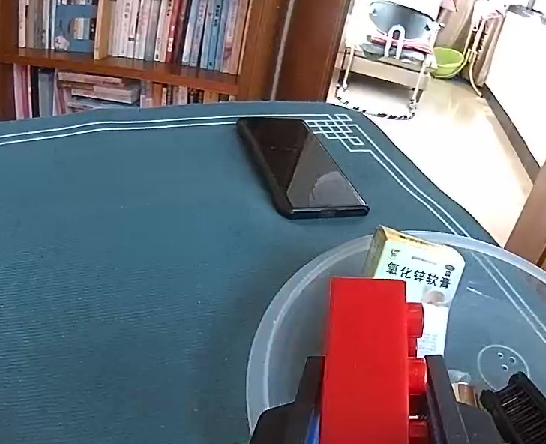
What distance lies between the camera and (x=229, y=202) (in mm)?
356

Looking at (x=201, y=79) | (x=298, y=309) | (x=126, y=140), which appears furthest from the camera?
(x=201, y=79)

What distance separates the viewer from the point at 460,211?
395 millimetres

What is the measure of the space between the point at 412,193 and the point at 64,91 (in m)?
1.10

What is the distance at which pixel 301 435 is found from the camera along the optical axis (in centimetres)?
8.3

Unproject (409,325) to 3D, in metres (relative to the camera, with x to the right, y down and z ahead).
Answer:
(0.033, 0.025, 0.106)

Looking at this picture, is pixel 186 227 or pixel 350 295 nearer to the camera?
pixel 350 295

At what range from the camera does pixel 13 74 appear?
46.42 inches

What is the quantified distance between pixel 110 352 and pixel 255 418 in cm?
9.6

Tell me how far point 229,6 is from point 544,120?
2.45m

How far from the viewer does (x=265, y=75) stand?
1102mm

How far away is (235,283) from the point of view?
28.5cm

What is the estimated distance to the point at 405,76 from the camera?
2992 mm

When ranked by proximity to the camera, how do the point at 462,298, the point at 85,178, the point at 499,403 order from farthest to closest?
the point at 85,178 → the point at 462,298 → the point at 499,403

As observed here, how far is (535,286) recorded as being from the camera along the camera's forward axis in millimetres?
257

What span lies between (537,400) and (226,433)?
0.15m

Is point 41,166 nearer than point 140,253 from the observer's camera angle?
No

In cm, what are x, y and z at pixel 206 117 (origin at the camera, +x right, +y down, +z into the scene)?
(-7.2, -10.8, 47.2)

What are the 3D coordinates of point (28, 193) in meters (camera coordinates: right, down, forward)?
(-0.198, -0.025, 0.332)

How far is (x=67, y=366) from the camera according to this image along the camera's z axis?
219 millimetres

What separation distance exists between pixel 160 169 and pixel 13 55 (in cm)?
110.2

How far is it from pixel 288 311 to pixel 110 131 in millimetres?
292

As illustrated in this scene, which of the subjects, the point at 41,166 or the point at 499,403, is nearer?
the point at 499,403
